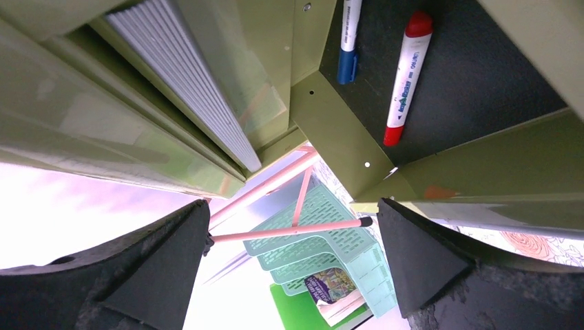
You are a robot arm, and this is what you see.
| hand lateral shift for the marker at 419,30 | right: 0.06 metres |
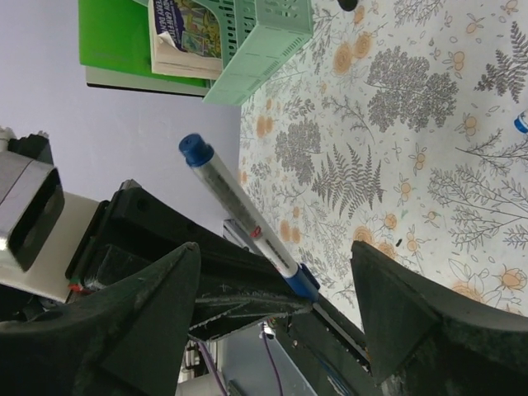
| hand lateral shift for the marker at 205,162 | left: 0.02 metres |
